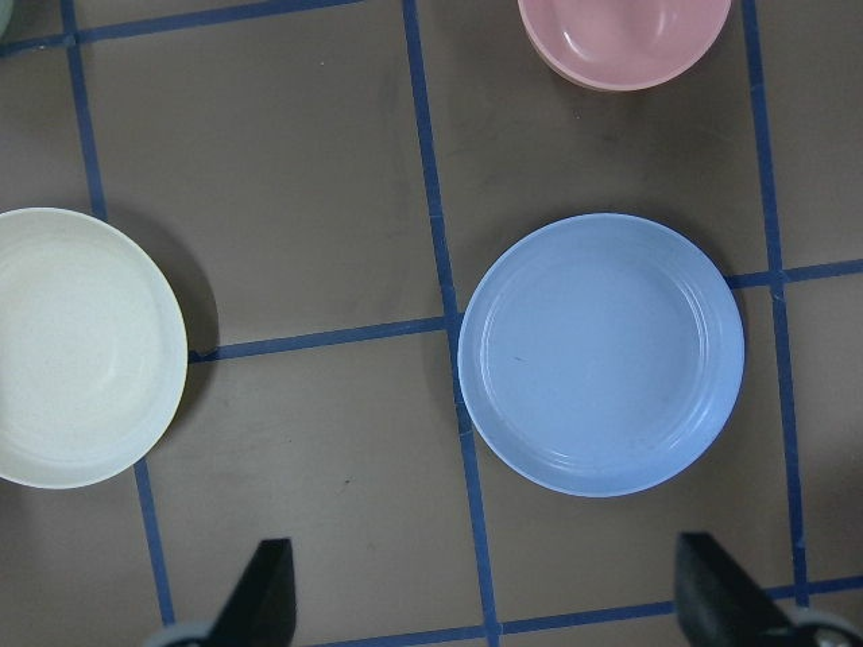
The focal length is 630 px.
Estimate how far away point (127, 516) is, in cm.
48.1
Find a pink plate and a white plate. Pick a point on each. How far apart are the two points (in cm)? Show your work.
Pink plate: at (600, 43), depth ≈ 43.8 cm
White plate: at (600, 344), depth ≈ 45.8 cm
Gap in the image plane ≈ 21.1 cm
Depth gap = 45.8 - 43.8 = 2.0 cm
Straight-line distance = sqrt(gap in the image plane^2 + depth gap^2) = sqrt(21.1^2 + 2.0^2) = 21.2 cm
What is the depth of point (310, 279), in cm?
46.4
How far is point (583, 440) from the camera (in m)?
0.462
